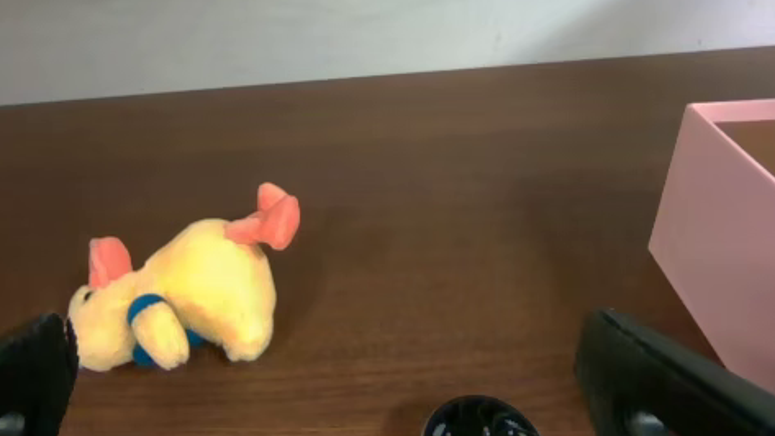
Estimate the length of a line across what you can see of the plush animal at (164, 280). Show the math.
Actual size ~ 11.6 cm
Edge pixels: (78, 290), (268, 270)
Apparent size = sqrt((268 - 78)**2 + (290 - 270)**2) = 191 px
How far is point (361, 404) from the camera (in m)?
0.266
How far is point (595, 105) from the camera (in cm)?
50.7
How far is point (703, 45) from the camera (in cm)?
58.6
